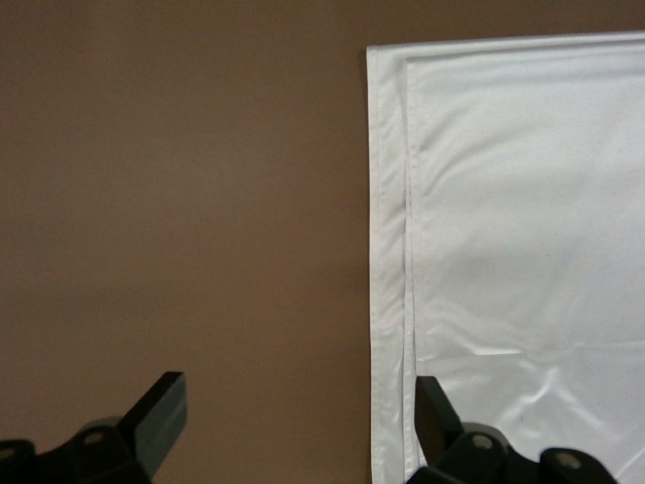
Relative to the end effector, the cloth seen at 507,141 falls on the right.
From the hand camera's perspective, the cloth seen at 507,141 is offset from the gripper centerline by 6.2 in up.
